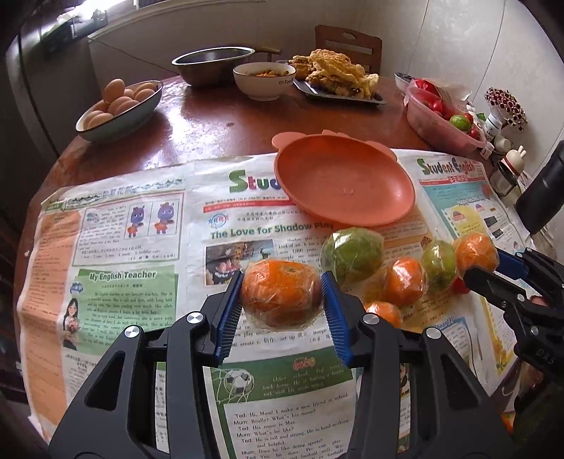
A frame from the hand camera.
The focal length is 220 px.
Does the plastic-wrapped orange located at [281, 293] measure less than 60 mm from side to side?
Yes
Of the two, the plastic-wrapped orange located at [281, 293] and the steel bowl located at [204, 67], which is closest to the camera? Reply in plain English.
Of the plastic-wrapped orange located at [281, 293] and the steel bowl located at [204, 67], the lower depth value goes to the plastic-wrapped orange.
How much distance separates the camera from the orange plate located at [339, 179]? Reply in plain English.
The distance from the camera to the orange plate located at [339, 179] is 237 mm.
